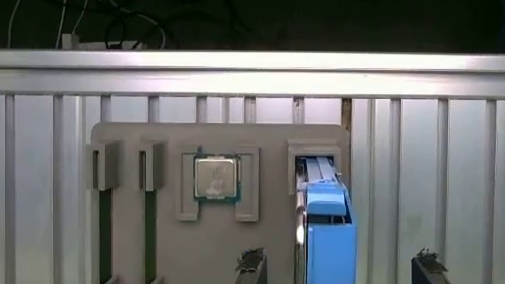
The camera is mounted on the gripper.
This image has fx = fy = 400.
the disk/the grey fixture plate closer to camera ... disk
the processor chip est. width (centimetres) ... 3
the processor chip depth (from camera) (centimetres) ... 31
